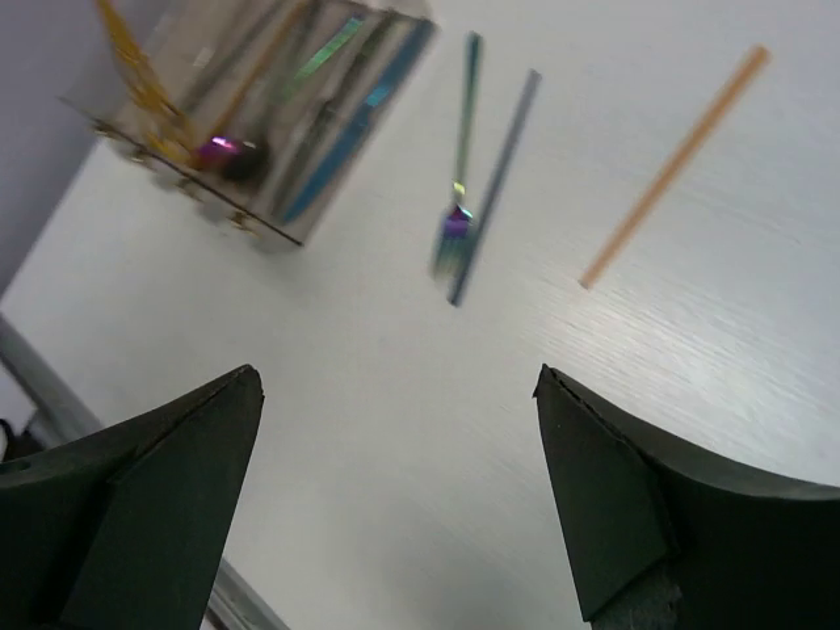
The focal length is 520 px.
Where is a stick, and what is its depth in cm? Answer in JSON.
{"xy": [759, 55], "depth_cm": 32.8}
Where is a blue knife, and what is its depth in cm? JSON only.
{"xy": [395, 72], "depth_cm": 43.6}
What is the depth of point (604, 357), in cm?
31.9
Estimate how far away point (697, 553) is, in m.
0.07
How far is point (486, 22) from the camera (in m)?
0.42
